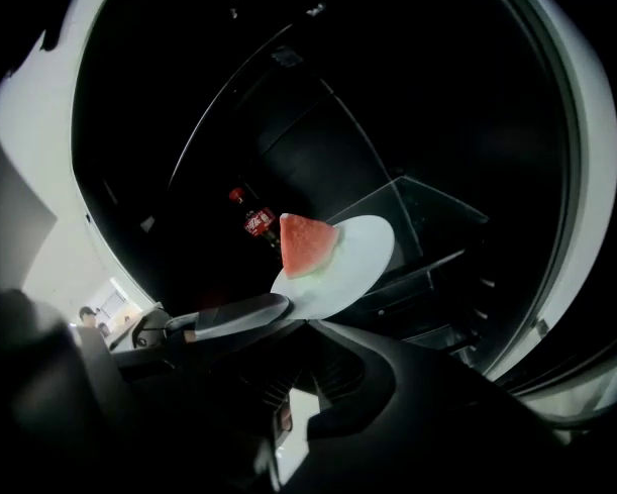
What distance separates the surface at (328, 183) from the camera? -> Approx. 28.4 centimetres
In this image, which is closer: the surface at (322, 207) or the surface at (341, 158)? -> The surface at (341, 158)
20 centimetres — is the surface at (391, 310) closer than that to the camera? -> Nope
